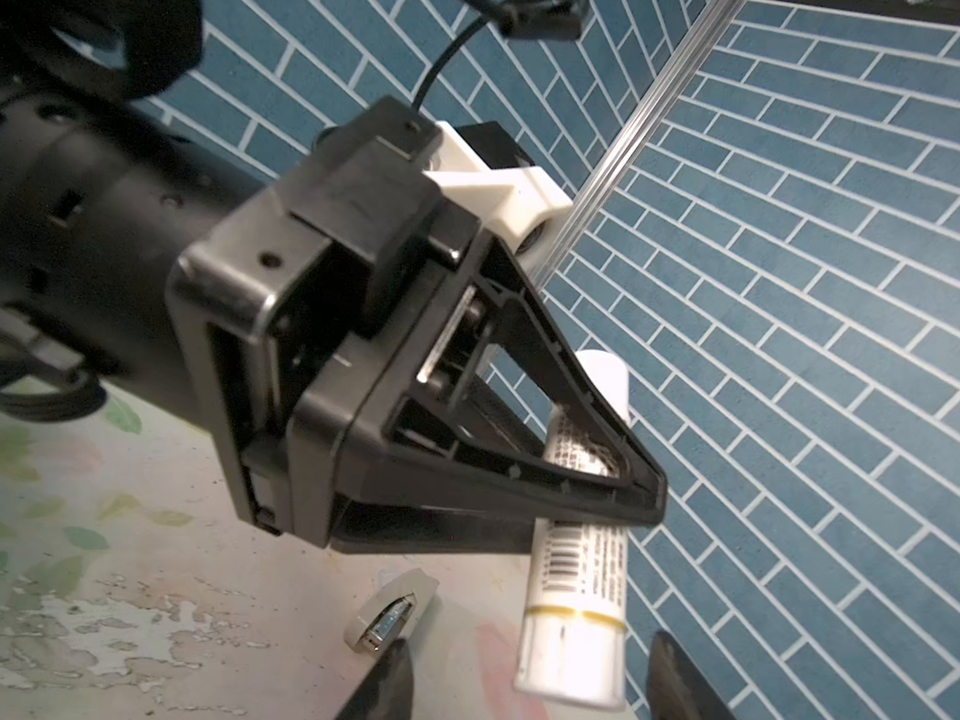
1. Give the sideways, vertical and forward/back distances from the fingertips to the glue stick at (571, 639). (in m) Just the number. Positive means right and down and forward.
[0.011, 0.000, 0.004]
